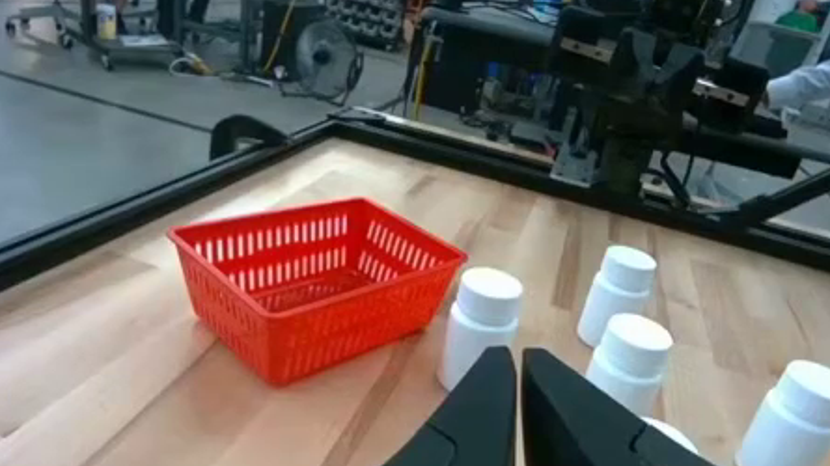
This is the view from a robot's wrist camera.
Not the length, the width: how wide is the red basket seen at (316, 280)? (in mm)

175 millimetres

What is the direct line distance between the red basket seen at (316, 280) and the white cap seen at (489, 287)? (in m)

0.196 metres

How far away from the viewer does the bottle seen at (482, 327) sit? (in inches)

13.7 inches

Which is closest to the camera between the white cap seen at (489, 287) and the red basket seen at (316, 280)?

the white cap

